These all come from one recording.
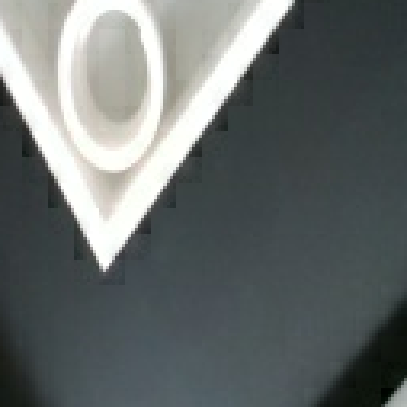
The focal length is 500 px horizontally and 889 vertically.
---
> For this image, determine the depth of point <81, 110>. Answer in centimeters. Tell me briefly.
Around 16.2 cm.
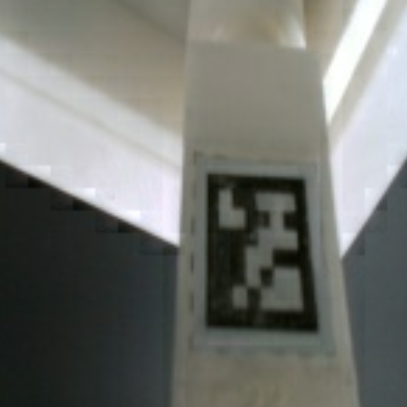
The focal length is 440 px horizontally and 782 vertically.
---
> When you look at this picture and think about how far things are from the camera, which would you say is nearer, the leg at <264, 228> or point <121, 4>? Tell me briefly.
The leg at <264, 228>, I think.
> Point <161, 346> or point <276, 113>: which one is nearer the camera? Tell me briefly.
point <276, 113>
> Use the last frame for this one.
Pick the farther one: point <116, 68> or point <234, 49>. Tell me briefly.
Point <116, 68> is deeper.
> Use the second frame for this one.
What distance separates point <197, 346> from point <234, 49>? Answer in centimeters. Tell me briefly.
I'd say 4.1 cm.
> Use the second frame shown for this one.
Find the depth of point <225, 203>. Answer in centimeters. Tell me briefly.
Roughly 8.4 cm from the viewpoint.
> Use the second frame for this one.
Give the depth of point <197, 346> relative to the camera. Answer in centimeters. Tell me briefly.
It's about 7.4 cm away.
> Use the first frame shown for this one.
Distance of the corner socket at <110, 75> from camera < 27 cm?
yes
